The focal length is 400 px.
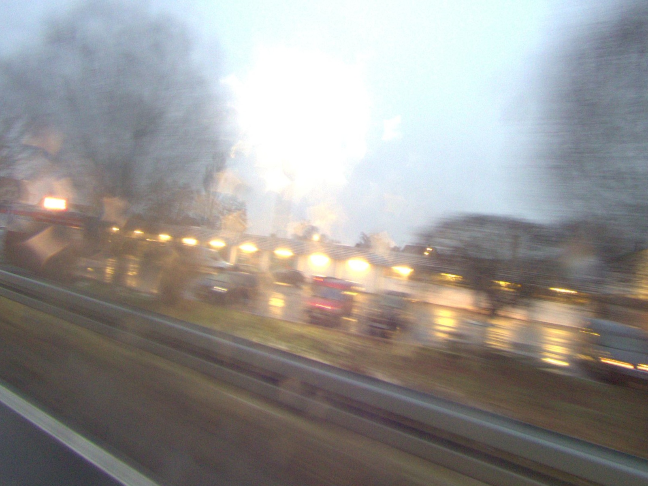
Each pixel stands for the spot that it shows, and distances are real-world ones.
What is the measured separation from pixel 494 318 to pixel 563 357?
4993mm

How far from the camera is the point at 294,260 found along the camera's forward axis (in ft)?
159

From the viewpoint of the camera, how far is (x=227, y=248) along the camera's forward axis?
53.0 m

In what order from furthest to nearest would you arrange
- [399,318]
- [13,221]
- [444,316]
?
[444,316] > [13,221] > [399,318]

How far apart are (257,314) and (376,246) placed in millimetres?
28156

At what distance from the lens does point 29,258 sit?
1921 centimetres

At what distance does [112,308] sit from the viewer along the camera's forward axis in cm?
993

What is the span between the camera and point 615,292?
4470mm

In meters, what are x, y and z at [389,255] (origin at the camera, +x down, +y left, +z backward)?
(1.29, -7.10, -42.89)

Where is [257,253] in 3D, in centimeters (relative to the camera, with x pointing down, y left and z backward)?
(129, 840, -5082)

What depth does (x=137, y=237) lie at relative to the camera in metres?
9.80

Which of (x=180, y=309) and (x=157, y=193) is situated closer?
(x=157, y=193)

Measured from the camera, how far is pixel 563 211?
5241 millimetres

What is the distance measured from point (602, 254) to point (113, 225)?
970cm

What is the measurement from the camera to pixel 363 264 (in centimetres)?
4461

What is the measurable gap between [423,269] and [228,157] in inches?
322

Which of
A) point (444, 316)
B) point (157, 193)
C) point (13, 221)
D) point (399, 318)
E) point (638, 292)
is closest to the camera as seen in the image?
point (638, 292)

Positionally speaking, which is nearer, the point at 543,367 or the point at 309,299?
the point at 543,367

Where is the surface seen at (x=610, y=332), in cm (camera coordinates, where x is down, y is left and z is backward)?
(100, -332, -455)

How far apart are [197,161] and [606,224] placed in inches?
325

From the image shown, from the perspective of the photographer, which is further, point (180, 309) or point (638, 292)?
point (180, 309)

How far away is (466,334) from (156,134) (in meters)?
13.9

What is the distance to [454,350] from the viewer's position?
14.7 m
